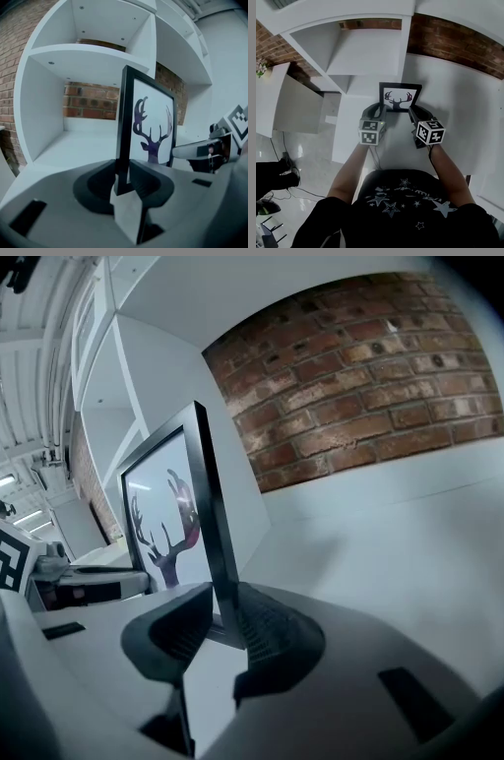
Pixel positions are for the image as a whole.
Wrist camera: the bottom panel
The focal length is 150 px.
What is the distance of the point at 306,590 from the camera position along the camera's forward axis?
0.158m

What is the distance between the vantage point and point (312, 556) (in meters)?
0.213

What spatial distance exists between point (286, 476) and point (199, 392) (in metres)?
0.290

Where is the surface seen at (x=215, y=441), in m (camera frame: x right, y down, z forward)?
(-0.058, -0.113, 0.234)

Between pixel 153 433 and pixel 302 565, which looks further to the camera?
pixel 302 565

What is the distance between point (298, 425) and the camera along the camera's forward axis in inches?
13.60

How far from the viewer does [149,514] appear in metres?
0.120

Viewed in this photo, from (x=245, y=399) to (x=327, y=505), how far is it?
34.5 centimetres

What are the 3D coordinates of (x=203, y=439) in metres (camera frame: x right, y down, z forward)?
(-0.035, -0.051, 0.100)

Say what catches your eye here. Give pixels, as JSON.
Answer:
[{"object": "brick wall", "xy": [358, 384]}]

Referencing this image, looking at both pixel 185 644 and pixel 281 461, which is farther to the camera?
pixel 281 461

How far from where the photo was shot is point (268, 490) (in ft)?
1.434

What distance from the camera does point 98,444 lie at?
0.787ft

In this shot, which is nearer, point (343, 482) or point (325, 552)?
point (325, 552)

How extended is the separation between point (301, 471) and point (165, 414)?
1.098 ft

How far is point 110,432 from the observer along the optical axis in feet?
0.867

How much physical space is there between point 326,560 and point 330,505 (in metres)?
0.149

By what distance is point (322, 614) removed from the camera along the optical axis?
0.129 metres
